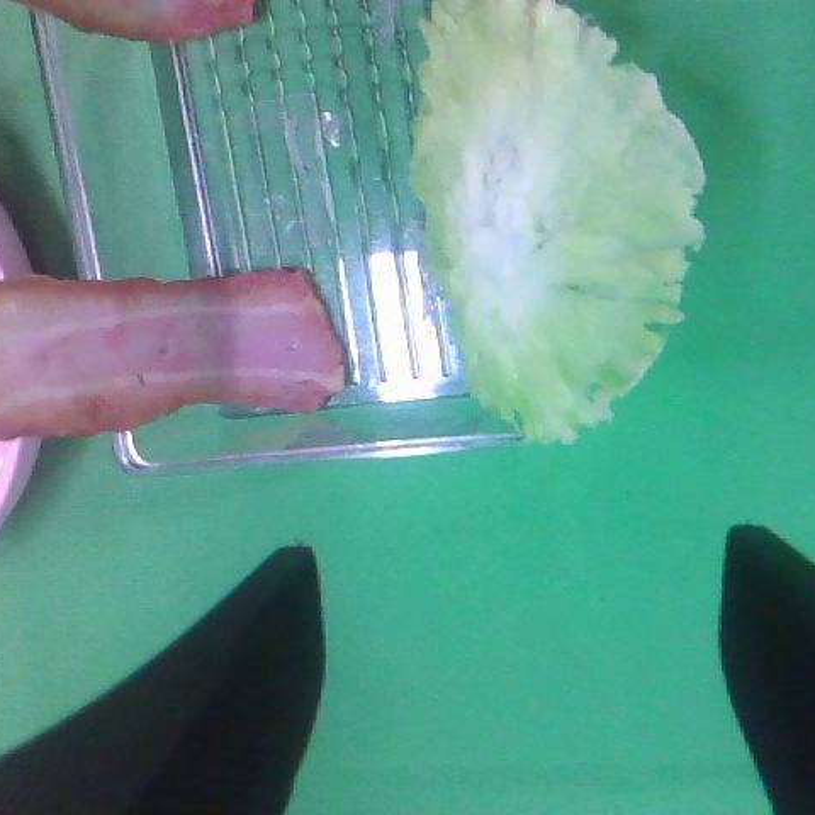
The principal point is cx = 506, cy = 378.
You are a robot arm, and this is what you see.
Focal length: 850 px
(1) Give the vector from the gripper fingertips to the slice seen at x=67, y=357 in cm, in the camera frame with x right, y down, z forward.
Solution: (-12.0, -3.6, 11.4)
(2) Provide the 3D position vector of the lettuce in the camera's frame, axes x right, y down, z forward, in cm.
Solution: (1.3, -5.1, 21.2)
